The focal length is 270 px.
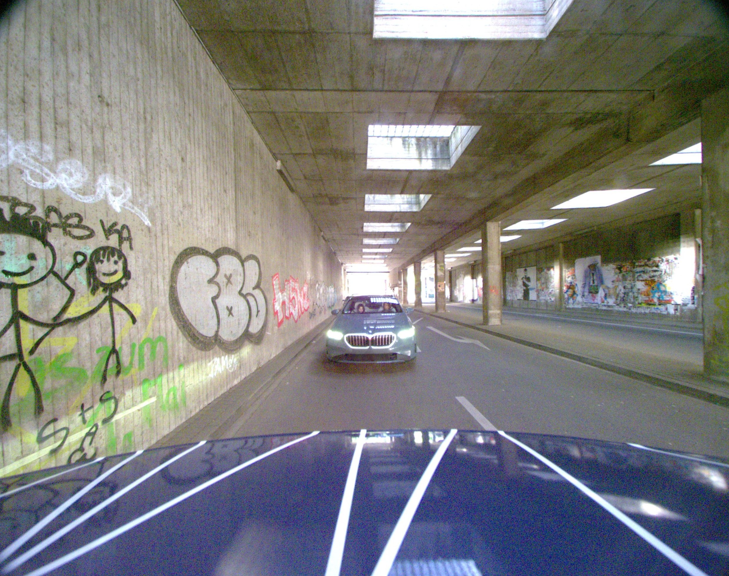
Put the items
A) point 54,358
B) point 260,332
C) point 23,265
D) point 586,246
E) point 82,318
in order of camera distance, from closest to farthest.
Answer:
1. point 23,265
2. point 54,358
3. point 82,318
4. point 260,332
5. point 586,246

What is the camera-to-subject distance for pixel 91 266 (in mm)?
2121

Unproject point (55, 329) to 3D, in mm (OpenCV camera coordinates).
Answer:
(-2178, 296, 1863)

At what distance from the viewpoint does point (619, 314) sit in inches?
547

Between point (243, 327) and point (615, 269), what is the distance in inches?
710

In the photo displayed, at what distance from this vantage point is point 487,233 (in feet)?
34.7

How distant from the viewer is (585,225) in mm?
14226

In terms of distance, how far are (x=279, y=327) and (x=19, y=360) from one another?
17.2 feet

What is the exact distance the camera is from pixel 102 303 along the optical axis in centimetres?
218

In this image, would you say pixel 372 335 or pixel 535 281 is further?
pixel 535 281

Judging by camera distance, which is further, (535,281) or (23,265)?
(535,281)

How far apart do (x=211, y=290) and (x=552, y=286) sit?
21447 millimetres

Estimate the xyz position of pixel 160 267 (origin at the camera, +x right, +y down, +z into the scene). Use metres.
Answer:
(-2.19, -0.22, 2.85)

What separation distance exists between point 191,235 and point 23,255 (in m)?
1.78

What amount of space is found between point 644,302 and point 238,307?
17.4 meters

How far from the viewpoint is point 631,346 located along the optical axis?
7.35 meters

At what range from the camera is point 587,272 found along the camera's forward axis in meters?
15.9

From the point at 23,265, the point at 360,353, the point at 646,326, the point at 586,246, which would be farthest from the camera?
the point at 586,246

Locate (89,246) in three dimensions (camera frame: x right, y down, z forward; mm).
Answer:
(-2161, -323, 2098)

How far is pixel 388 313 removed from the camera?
746cm

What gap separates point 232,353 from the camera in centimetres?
434

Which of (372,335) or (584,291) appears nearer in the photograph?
(372,335)

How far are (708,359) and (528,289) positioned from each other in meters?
19.6
